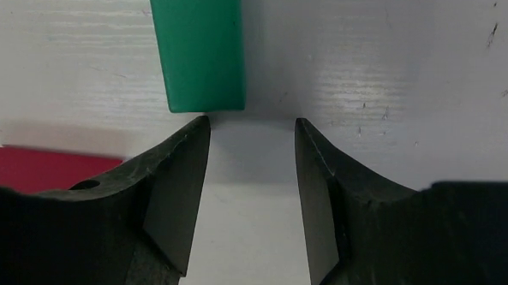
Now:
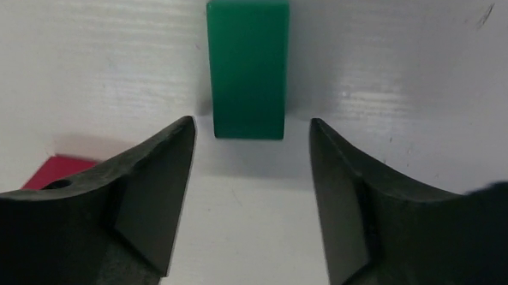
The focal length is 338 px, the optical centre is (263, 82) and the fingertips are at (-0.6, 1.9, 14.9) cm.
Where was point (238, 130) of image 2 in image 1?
[195, 103]
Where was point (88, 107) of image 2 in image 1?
[34, 90]
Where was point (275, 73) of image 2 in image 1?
[226, 32]
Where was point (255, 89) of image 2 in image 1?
[207, 52]
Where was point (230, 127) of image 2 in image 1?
[186, 99]
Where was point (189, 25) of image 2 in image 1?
out of view
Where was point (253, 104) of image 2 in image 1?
[206, 71]
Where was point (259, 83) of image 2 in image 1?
[211, 45]
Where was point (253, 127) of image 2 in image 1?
[210, 97]
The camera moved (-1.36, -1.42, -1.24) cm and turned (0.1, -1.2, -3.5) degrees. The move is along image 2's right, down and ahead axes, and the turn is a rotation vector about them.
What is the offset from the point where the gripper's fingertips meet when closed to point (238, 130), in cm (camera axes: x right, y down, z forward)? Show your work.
Same point in image 1: (195, 103)
Lens distortion: small
Without the rotation = (195, 103) rotated by (-0.1, 1.2, 3.5) degrees = (201, 100)
Shift in x = 201 - 238 = -37 px
Pixels from centre = 201 - 263 = -62 px
Depth = (focal length * move right - pixels from centre * move ahead) / shift = (338 * (-1.36) - (-62) * (-1.24)) / (-37) = (-459.68 - 76.88) / (-37) = -536.56 / (-37) = 14.5 cm
Right of the camera = (x - centre x) * depth / focal length = (238 - 263) * 14.5 / 338 = -1.1 cm
Down from the camera = (y - centre y) * depth / focal length = (130 - 82) * 14.5 / 338 = 2.1 cm
From the fingertips = (right, down, depth) - fingertips = (-1.1, 2.1, 14.5) - (-0.6, 1.9, 14.9) = (-0.5, 0.2, -0.4) cm
Between the fingers? yes
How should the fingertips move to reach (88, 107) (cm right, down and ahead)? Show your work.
Same point in image 1: (34, 90)
Lens distortion: small
Without the rotation = (34, 90) rotated by (-0.1, 1.2, 3.5) degrees = (44, 77)
Shift in x = 44 - 88 = -44 px
Pixels from centre = 44 - 263 = -219 px
Depth = (focal length * move right - pixels from centre * move ahead) / shift = (338 * (-1.36) - (-219) * (-1.24)) / (-44) = (-459.68 - 271.56) / (-44) = -731.24 / (-44) = 16.6 cm
Right of the camera = (x - centre x) * depth / focal length = (88 - 263) * 16.6 / 338 = -8.6 cm
Down from the camera = (y - centre y) * depth / focal length = (107 - 82) * 16.6 / 338 = 1.2 cm
From the fingertips = (right, down, depth) - fingertips = (-8.6, 1.2, 16.6) - (-0.6, 1.9, 14.9) = (-8.0, -0.7, 1.7) cm
Between the fingers? no
